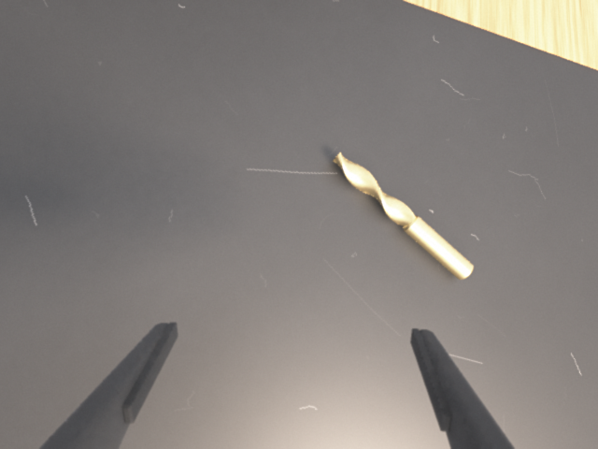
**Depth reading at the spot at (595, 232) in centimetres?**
23.7 centimeters

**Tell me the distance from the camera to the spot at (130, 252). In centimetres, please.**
16.8 centimeters

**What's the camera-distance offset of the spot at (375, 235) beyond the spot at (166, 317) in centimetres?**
3.2 centimeters

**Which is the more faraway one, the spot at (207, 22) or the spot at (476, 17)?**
the spot at (476, 17)

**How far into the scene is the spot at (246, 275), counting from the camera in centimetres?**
17.8 centimeters

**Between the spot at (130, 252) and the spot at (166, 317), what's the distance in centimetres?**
2.9 centimeters

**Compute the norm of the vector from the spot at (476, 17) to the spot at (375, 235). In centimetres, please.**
15.1 centimeters

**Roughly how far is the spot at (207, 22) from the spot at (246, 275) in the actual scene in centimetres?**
11.8 centimeters

